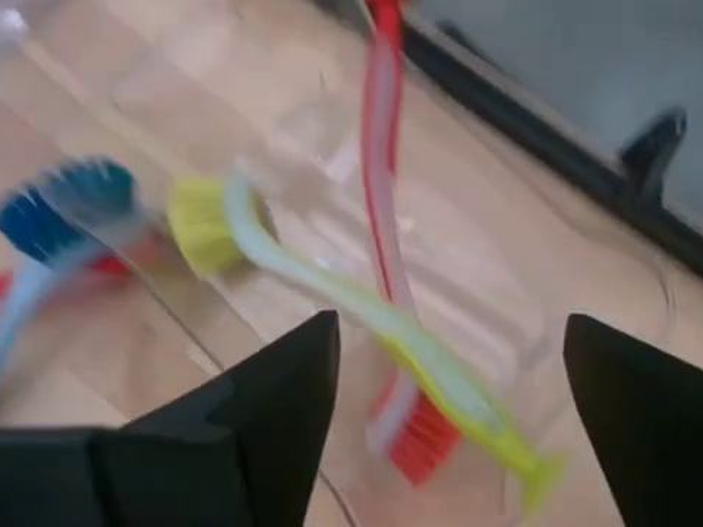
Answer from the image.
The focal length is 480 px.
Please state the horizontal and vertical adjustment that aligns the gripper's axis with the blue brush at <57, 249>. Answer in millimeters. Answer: left 196 / down 26
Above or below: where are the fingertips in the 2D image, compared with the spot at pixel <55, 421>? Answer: above
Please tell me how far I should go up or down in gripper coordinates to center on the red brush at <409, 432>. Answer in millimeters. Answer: down 135
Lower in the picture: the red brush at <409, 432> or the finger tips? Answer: the red brush at <409, 432>
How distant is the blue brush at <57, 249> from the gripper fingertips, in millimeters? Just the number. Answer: 242
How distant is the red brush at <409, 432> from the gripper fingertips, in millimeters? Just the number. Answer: 188
